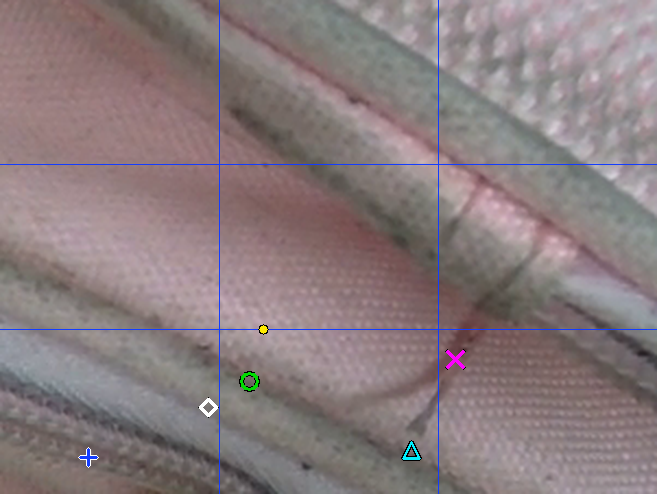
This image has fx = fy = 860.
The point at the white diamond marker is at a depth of 6.9cm.
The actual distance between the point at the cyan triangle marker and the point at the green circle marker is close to 1.4cm.
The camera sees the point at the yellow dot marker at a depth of 6.7cm.
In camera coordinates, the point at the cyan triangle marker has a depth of 7.0cm.
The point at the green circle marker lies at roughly 6.8cm from the camera.
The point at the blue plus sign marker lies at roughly 7.1cm from the camera.
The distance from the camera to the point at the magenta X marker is 7.0cm.
